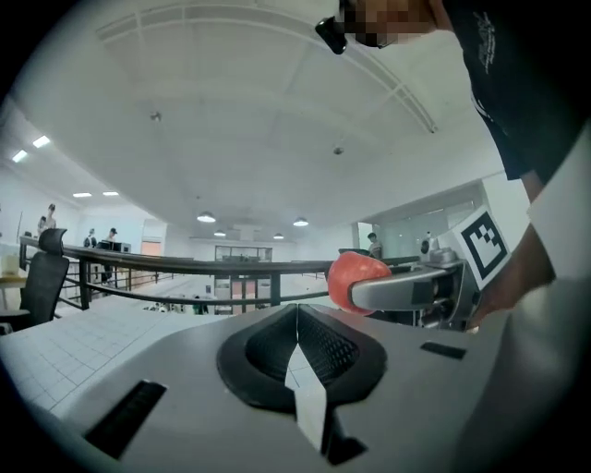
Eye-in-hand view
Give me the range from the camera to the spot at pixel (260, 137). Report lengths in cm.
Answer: I'd estimate 259.0 cm.
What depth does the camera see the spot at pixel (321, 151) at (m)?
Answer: 3.057 m, roughly.
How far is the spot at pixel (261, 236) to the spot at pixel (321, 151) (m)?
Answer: 4.329 m
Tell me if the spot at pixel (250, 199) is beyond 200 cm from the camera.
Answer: yep
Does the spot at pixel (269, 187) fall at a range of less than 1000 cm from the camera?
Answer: yep
